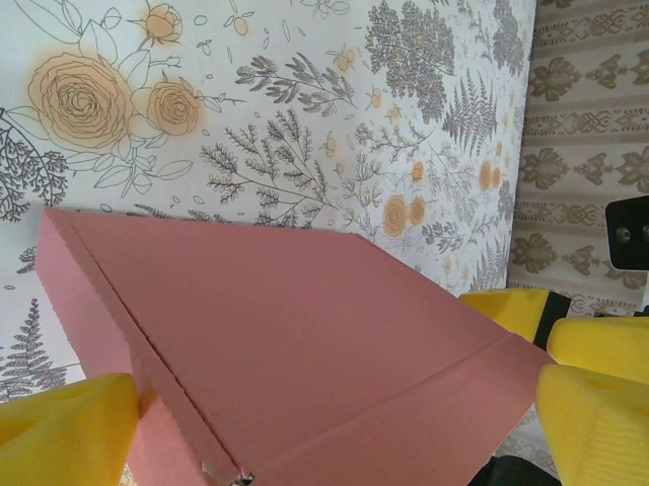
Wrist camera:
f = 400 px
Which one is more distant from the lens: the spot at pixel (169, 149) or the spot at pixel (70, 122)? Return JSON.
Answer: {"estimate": "spot at pixel (169, 149)"}
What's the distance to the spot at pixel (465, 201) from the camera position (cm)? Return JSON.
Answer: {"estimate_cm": 48.0}
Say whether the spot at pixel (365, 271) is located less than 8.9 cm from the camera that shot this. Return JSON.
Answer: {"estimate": false}
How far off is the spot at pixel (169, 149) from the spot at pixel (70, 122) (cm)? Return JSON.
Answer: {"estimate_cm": 4.5}
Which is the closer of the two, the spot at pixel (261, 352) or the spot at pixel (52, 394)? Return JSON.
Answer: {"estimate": "spot at pixel (52, 394)"}
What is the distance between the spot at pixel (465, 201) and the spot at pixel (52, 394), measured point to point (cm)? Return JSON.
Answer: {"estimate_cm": 46.6}
